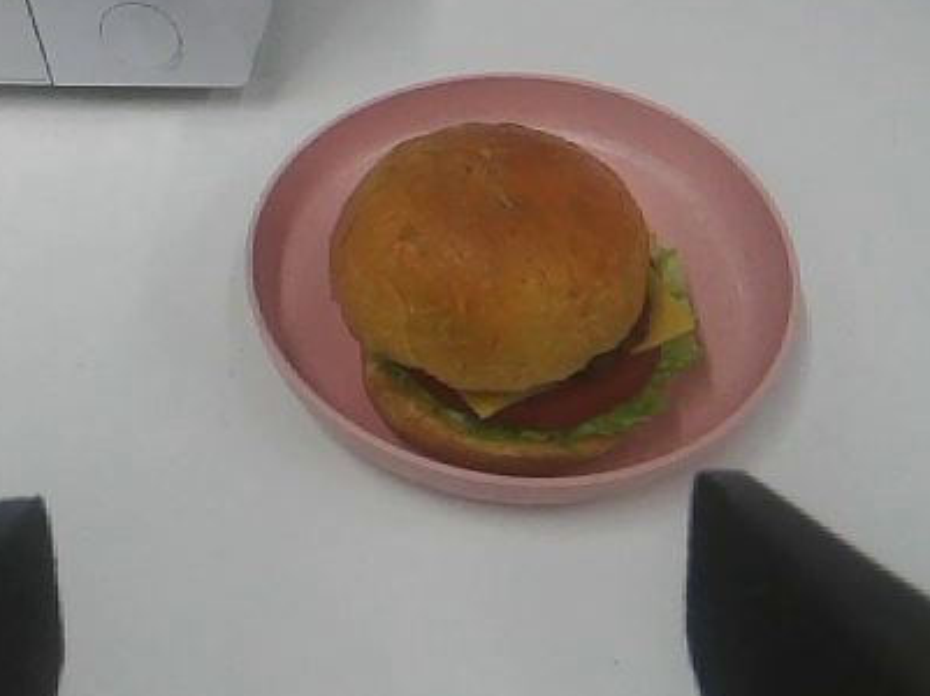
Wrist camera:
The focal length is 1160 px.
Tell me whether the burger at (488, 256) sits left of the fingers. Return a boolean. false
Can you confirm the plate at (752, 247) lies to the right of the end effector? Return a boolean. true
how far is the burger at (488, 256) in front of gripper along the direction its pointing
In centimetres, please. 22.7 centimetres along the approach axis.
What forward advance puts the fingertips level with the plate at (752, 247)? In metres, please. Approximately 0.320 metres.
